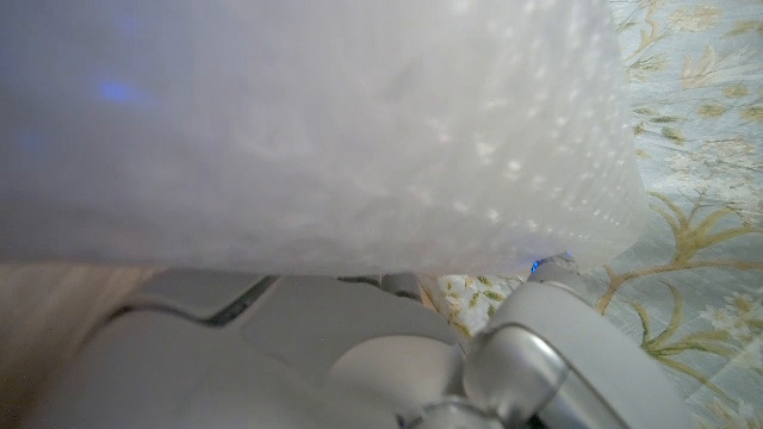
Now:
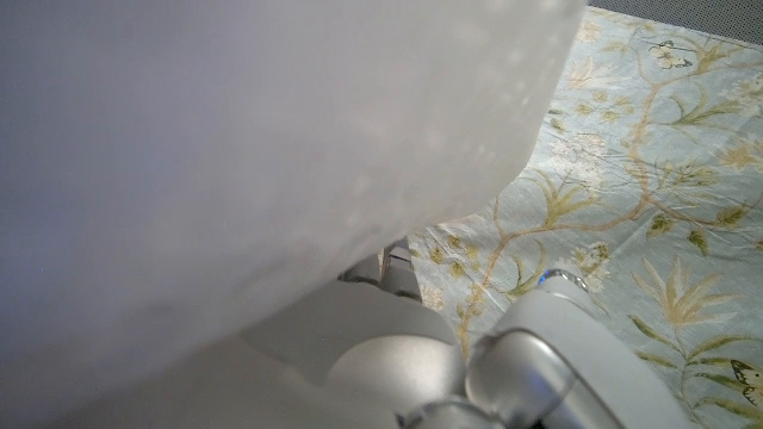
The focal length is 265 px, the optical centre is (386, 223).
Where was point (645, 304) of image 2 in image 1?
out of view
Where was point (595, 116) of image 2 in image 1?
[732, 116]
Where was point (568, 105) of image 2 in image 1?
[684, 109]
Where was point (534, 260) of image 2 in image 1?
[665, 308]
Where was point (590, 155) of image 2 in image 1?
[734, 167]
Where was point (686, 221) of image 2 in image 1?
out of view
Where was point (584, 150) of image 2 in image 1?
[723, 162]
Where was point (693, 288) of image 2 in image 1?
out of view
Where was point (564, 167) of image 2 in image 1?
[693, 186]
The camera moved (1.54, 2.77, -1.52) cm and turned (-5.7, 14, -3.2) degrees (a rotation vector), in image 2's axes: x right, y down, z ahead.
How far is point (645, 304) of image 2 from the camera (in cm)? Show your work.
Match in image 1: out of view, so can't triangulate
Depth by eye ≈ 42.0 cm
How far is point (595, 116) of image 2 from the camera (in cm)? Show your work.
Match in image 1: (732, 116)
Lens distortion: small, but non-square pixels can throw off triangulation
Depth by eye ≈ 56.9 cm
